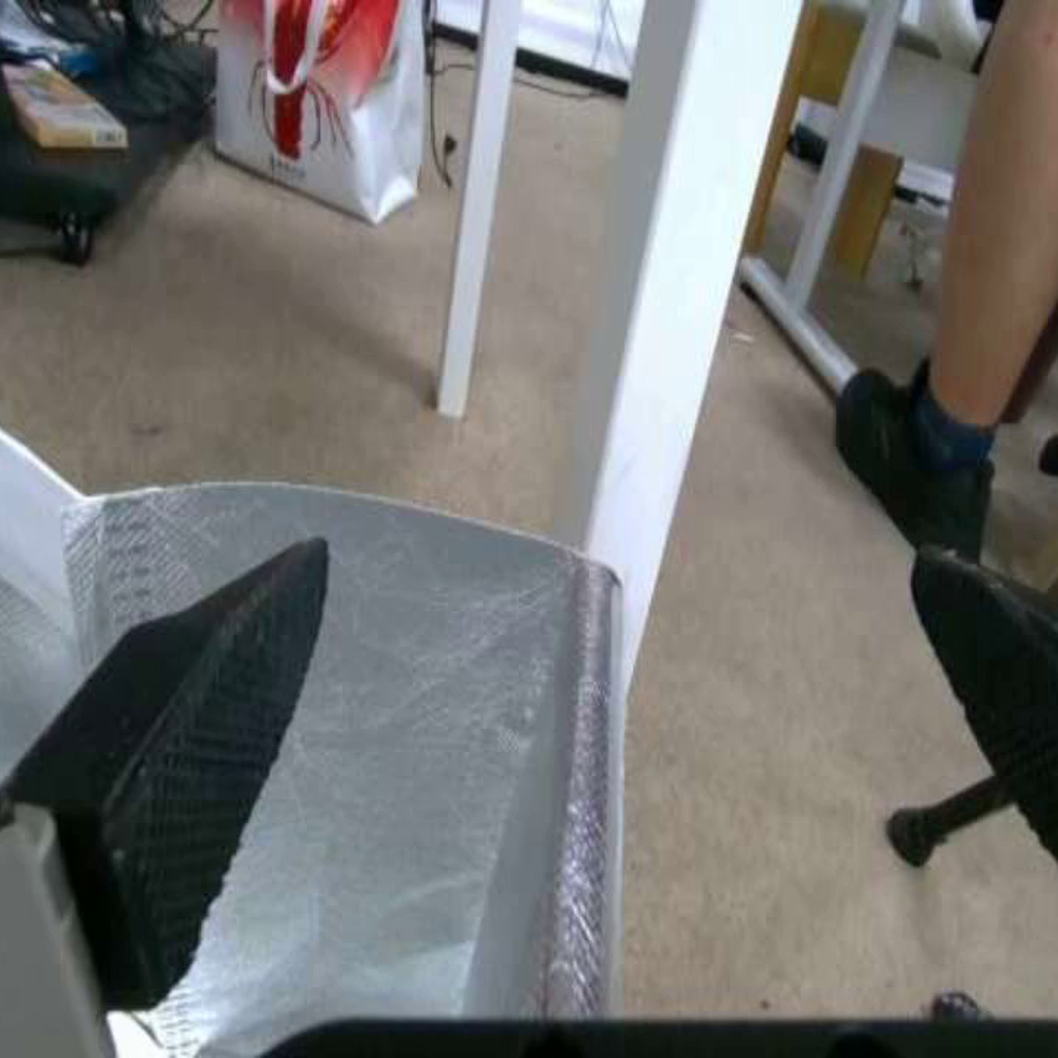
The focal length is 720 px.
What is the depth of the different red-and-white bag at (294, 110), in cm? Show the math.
Real span ≈ 33.1 cm
Edge pixels: (216, 110), (422, 110)
Apparent span = 422 − 216 = 206 px
Depth = focal length × real span / apparent span = 720 × 33.1 / 206 = 115.7 cm
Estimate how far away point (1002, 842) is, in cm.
56.7
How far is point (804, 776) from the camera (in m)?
0.564
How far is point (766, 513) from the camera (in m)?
0.841
